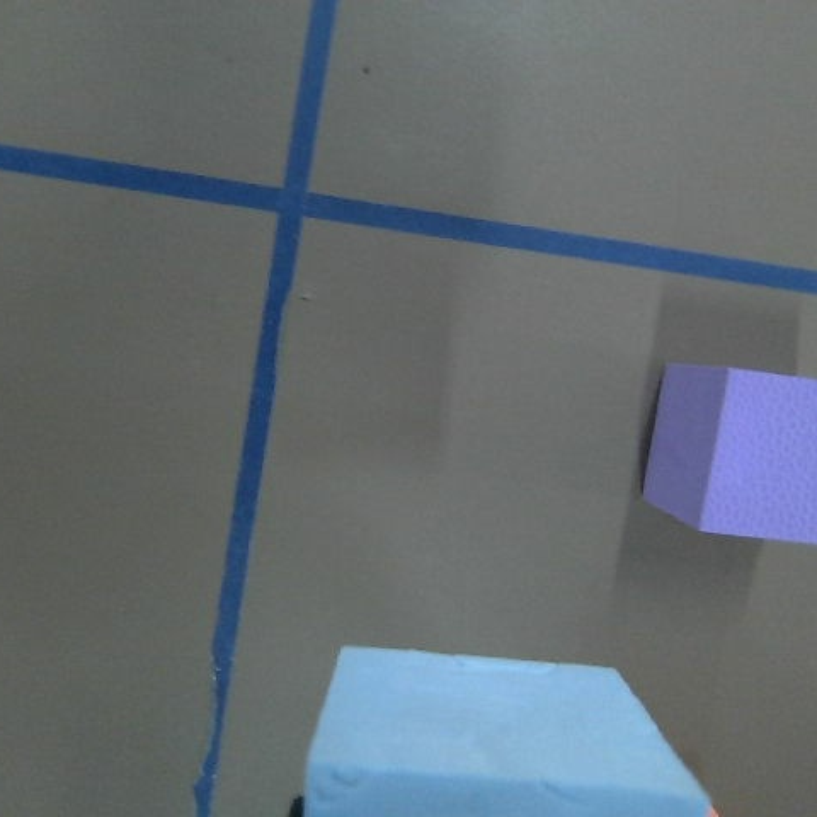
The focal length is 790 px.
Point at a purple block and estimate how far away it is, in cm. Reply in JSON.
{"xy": [761, 455], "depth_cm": 28.3}
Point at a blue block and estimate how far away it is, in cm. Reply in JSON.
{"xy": [424, 732], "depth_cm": 12.8}
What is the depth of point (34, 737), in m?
0.336
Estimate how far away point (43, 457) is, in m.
0.325
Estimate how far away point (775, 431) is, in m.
0.283
